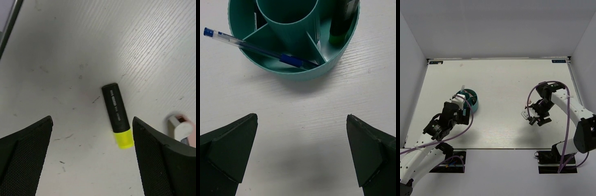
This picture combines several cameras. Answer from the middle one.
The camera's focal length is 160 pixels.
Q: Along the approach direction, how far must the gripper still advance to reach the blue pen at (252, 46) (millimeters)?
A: approximately 78 millimeters
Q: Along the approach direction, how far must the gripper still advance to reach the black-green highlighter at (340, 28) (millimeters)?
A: approximately 103 millimeters
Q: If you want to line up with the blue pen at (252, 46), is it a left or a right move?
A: left
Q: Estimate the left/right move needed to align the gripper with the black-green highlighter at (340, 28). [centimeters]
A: right by 4.5 centimeters
